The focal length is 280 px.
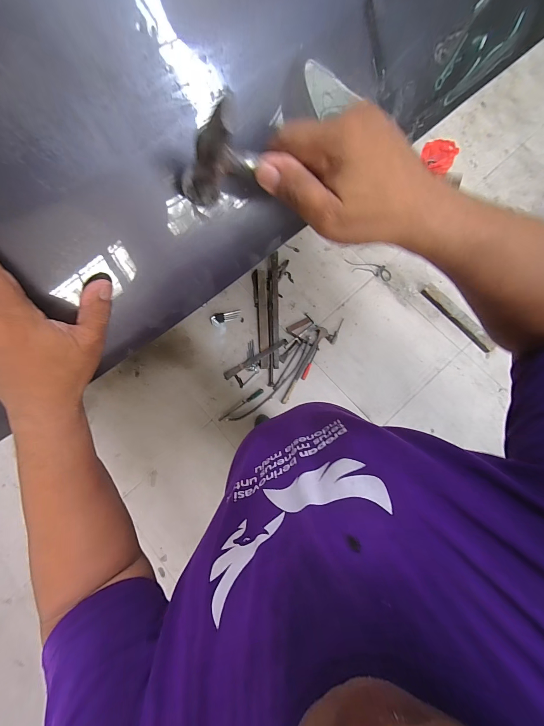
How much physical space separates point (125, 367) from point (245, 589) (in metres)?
1.404

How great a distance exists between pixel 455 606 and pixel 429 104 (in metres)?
0.458

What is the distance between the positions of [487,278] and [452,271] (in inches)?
0.98

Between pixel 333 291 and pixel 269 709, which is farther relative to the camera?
pixel 333 291

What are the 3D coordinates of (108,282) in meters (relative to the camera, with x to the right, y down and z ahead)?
(-0.151, -0.074, 0.254)

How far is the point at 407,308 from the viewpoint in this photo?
1433mm

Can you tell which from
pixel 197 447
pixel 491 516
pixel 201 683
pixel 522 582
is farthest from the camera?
pixel 197 447

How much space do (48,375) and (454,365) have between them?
1.538 metres

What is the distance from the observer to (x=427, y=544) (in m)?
0.179

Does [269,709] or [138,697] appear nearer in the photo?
[269,709]

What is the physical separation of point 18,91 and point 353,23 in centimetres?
26.4

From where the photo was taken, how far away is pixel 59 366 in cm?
24.4

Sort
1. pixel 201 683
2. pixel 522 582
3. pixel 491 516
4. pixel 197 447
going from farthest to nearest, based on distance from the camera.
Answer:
pixel 197 447 → pixel 201 683 → pixel 491 516 → pixel 522 582

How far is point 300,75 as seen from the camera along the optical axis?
0.231 meters

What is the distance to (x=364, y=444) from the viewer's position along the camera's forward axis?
288mm

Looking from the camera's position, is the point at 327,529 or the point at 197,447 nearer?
the point at 327,529

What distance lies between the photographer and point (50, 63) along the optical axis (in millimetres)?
178

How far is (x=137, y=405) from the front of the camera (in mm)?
1397

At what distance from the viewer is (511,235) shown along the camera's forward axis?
0.641 ft

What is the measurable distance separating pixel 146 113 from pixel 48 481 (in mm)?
326

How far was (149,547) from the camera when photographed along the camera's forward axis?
1305 millimetres

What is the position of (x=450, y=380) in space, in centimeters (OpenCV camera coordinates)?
(86.4, 8.6, 133.6)

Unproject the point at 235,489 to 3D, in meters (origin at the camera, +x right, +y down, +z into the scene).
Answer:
(-0.048, 0.165, 0.360)
